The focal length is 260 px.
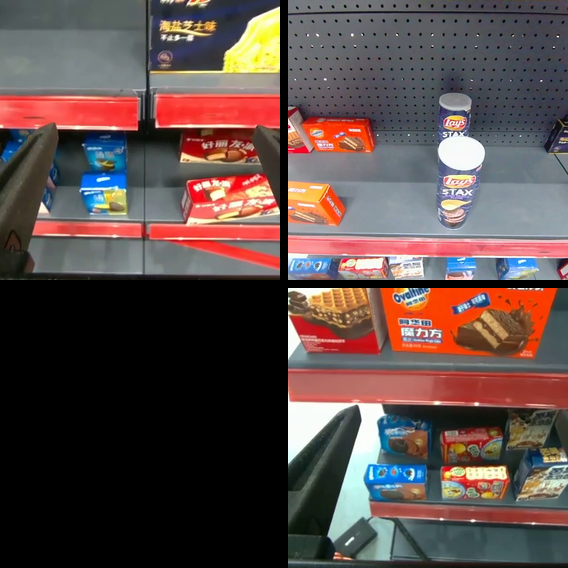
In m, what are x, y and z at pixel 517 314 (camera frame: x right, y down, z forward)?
(0.083, -0.104, 0.231)

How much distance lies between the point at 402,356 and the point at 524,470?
325 millimetres

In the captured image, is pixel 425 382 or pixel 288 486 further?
pixel 425 382

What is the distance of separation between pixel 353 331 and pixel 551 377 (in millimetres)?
209

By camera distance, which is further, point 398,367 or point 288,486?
point 398,367

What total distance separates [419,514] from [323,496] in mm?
481

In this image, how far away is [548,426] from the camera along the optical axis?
553mm

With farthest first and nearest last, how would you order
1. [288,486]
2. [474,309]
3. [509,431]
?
[509,431], [474,309], [288,486]

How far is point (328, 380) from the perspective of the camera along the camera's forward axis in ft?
0.935

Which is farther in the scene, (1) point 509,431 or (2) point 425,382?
(1) point 509,431

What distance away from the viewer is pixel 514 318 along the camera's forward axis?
0.234 m

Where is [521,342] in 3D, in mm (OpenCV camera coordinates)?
(94, -85, 250)

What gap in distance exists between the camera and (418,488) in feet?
1.621

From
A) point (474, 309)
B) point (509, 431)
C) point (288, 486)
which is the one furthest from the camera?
point (509, 431)

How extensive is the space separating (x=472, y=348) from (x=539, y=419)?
1.108 ft

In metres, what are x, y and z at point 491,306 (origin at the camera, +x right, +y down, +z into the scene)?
(0.058, -0.111, 0.230)

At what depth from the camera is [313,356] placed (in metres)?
0.302

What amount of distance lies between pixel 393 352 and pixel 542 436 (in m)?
0.426

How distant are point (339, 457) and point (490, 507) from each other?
1.548 ft

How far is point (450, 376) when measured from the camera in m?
0.256

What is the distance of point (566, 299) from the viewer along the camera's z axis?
0.336 m

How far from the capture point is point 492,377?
0.826 feet

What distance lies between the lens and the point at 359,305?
25.5 cm
